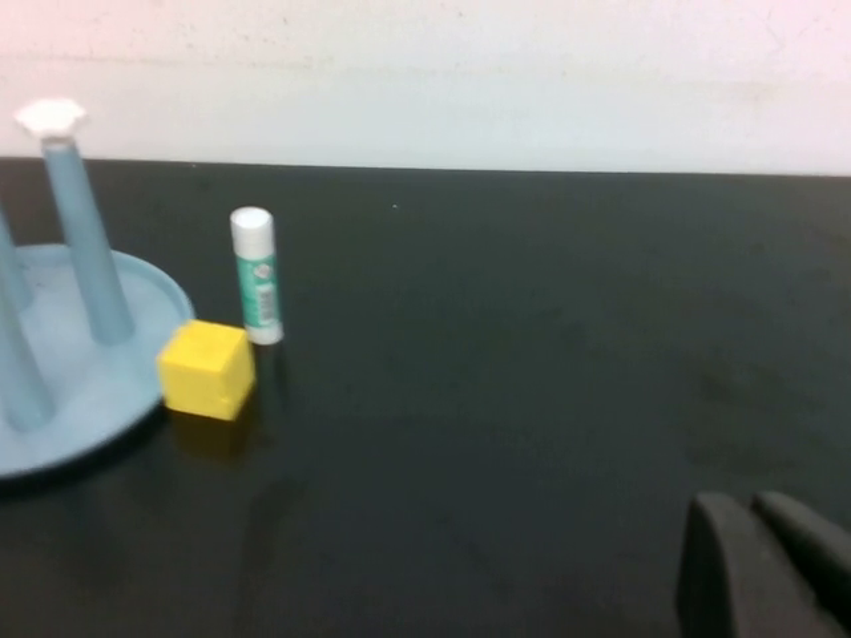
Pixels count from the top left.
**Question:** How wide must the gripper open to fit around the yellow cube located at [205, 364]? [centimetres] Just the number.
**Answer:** 4.7

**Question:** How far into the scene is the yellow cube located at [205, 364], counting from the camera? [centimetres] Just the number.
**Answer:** 35.6

